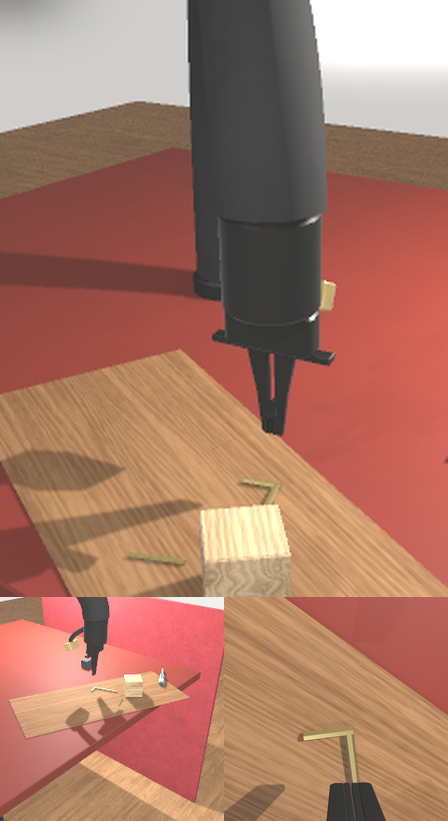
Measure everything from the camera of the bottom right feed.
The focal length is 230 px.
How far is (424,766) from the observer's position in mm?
156

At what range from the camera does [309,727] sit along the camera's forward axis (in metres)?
0.142

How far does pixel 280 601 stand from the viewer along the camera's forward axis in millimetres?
113

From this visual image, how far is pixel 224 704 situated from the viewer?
134mm

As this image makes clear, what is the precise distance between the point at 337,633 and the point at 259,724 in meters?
0.070

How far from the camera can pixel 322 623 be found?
0.119m

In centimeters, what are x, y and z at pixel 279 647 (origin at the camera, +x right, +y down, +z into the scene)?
(-3.0, -3.2, 12.1)

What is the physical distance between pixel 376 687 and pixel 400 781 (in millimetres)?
71

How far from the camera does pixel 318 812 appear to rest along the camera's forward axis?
0.171 m

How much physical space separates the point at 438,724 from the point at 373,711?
0.134ft

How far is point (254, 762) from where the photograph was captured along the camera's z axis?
15.1 cm

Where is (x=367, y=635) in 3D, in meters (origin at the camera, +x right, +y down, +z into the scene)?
(0.017, -0.038, 0.122)

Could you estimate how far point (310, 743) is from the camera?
14.6 cm

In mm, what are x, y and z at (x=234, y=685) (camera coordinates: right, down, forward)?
(-57, -13, 129)

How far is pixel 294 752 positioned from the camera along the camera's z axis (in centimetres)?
14.9

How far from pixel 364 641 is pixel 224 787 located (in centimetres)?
13.3
